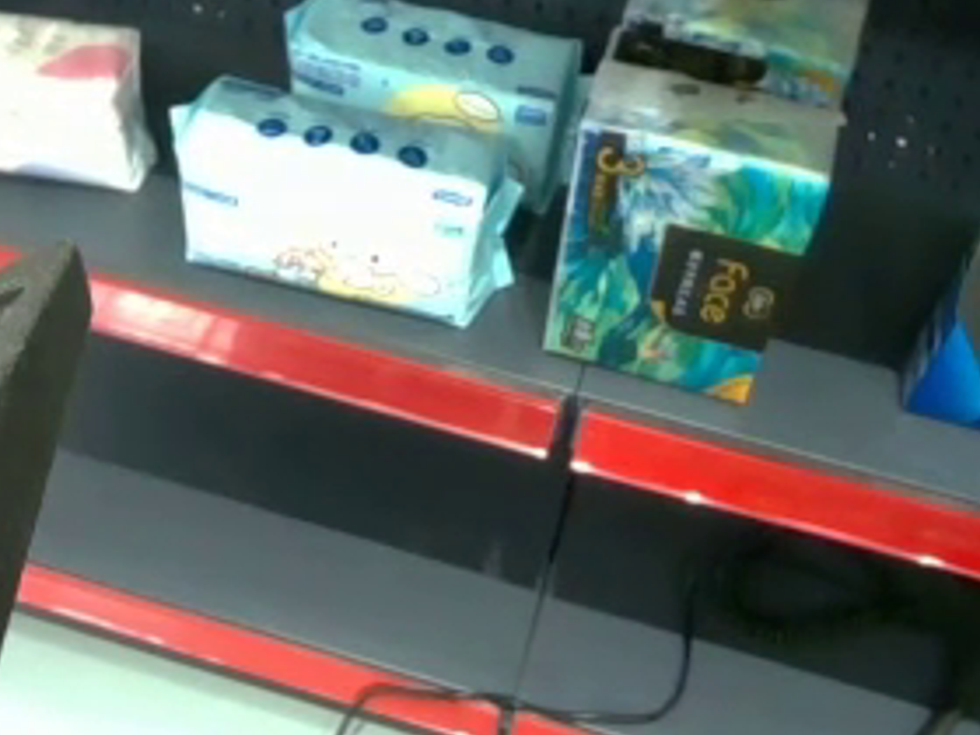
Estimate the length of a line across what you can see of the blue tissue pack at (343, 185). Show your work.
True size ≈ 11.8 cm
Edges: (320, 291), (360, 110)
Apparent size = √((360 − 320)² + (291 − 110)²) = 185 px
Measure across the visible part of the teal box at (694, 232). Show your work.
True size ≈ 12.9 cm
Edges: (570, 198), (799, 261)
Apparent size = √((799 − 570)² + (261 − 198)²) = 238 px
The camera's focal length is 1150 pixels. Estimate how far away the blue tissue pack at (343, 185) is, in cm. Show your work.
Distance = focal length × true size ÷ apparent size = 1150 × 11.8 ÷ 185 = 73.4 cm
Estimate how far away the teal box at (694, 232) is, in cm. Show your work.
Distance = focal length × true size ÷ apparent size = 1150 × 12.9 ÷ 238 = 62.3 cm
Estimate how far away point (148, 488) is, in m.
1.07
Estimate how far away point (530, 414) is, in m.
0.72
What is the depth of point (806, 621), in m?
1.03
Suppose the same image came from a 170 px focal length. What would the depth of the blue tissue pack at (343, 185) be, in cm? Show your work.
Distance = focal length × true size ÷ apparent size = 170 × 11.8 ÷ 185 = 10.8 cm
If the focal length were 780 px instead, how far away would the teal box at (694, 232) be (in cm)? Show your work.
Distance = focal length × true size ÷ apparent size = 780 × 12.9 ÷ 238 = 42.3 cm
